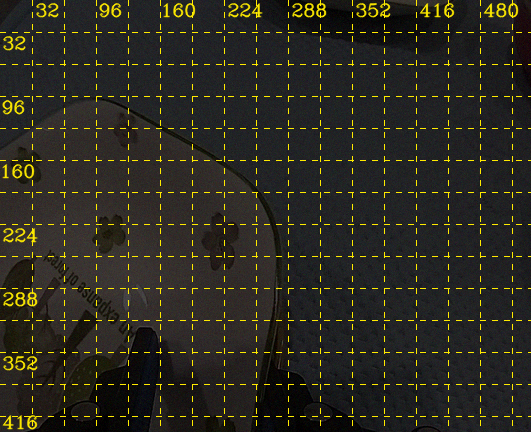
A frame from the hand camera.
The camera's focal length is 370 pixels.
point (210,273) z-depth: 11.4 cm
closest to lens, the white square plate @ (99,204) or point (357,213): The white square plate @ (99,204)
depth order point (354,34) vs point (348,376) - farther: Point (354,34)
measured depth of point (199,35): 23.0 cm
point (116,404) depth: 7.5 cm
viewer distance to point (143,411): 8.0 cm
